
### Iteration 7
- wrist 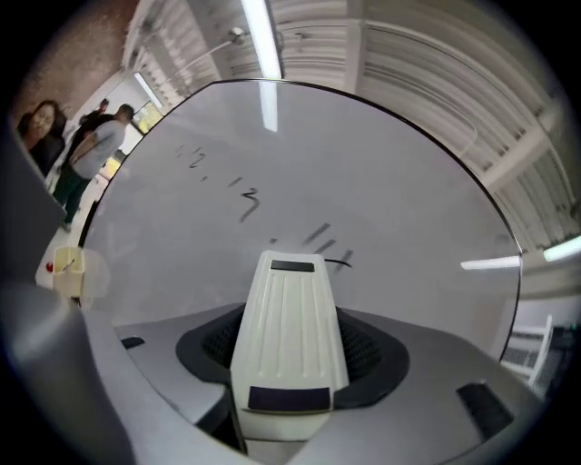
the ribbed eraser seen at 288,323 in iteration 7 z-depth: 70 millimeters
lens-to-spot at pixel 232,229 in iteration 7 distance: 131 millimeters

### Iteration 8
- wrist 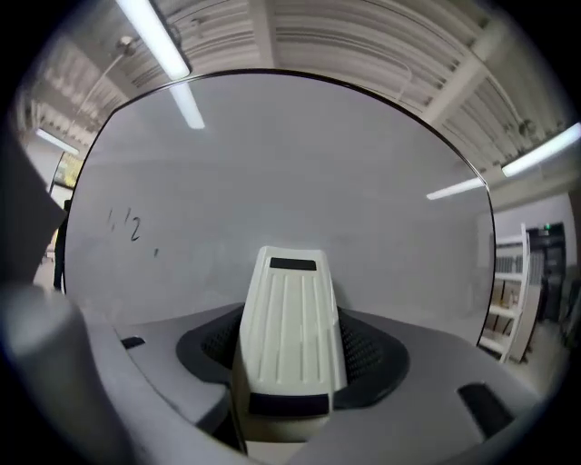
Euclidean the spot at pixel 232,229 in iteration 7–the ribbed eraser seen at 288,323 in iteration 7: 100 millimeters
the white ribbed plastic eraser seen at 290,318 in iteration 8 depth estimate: 71 millimeters
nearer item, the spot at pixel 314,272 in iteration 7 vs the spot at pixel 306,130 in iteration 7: the spot at pixel 314,272 in iteration 7
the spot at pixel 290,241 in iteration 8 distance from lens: 113 millimeters
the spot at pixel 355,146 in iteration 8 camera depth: 124 millimeters
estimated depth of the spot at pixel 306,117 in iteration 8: 124 millimeters
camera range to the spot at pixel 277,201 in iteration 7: 133 millimeters
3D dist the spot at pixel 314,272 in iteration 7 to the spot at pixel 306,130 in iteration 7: 177 millimeters
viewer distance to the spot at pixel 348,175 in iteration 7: 133 millimeters
